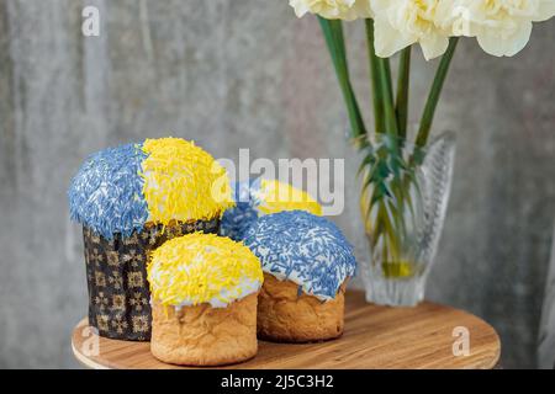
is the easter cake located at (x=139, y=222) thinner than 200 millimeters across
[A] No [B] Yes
B

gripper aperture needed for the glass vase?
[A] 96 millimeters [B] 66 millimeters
B

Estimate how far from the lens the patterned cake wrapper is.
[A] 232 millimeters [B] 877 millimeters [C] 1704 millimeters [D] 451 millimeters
B

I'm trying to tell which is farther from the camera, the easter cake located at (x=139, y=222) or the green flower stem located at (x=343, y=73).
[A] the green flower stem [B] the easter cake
A

